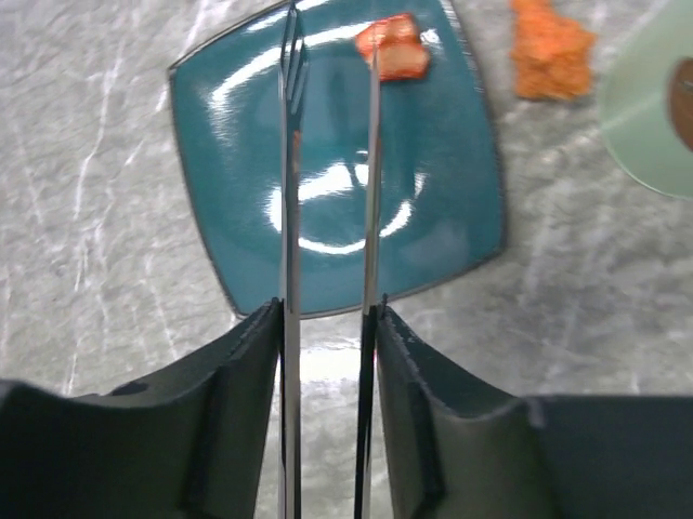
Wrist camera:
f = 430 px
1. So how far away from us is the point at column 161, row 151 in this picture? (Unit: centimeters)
29.5 centimeters
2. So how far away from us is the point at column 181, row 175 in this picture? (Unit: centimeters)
29.3 centimeters
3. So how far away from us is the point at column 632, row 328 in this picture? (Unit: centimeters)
23.8 centimeters
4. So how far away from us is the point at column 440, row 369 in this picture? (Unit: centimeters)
8.8 centimeters
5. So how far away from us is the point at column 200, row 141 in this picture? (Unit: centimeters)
26.6 centimeters
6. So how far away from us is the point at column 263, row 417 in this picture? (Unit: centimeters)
11.6 centimeters
